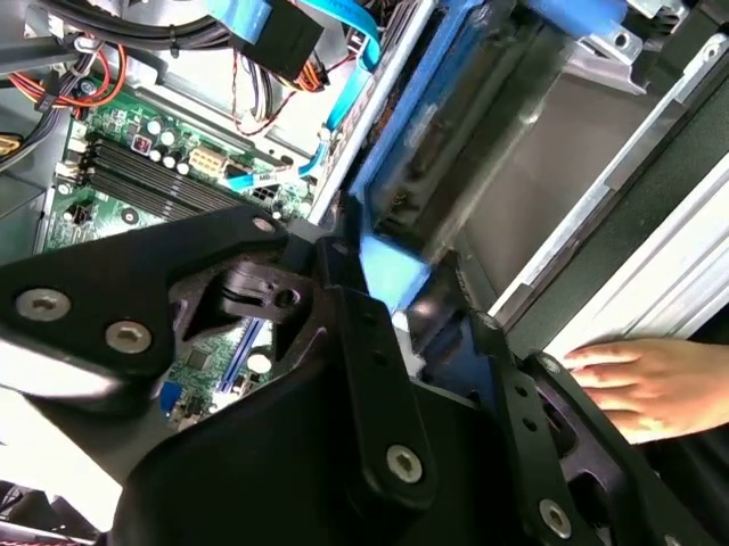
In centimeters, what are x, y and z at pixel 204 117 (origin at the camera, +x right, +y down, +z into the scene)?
(-10.2, -9.9, 29.0)

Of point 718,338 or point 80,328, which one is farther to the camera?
point 718,338

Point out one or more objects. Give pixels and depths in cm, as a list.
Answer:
- disk (444, 149): 13.7 cm
- board (149, 171): 29.3 cm

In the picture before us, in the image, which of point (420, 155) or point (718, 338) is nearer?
point (420, 155)

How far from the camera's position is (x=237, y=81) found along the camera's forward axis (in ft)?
0.919

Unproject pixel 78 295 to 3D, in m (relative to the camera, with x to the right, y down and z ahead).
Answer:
(-0.043, 0.004, 0.067)

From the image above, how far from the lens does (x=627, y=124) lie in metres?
0.156

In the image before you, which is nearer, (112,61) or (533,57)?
(533,57)

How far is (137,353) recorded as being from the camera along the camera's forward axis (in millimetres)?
64

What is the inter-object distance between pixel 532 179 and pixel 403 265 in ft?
0.411

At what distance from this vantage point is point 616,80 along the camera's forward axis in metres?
0.156

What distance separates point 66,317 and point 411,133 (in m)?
0.110

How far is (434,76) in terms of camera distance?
0.135 meters

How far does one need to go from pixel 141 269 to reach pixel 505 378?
76 mm

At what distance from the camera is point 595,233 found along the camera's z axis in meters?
0.155

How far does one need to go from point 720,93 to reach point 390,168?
0.331 feet

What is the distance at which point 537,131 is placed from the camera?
252mm

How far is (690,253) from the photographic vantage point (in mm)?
361
